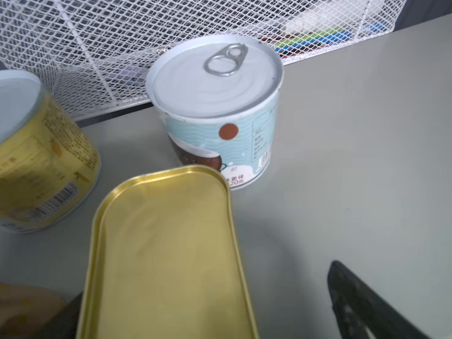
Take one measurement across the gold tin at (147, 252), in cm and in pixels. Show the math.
True size ≈ 5.3 cm
Opposite edges: (90, 252), (239, 252)
Size in the image = 239 - 90 = 149 px
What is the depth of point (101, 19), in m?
0.147
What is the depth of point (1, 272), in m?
0.120
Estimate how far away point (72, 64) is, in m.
0.156
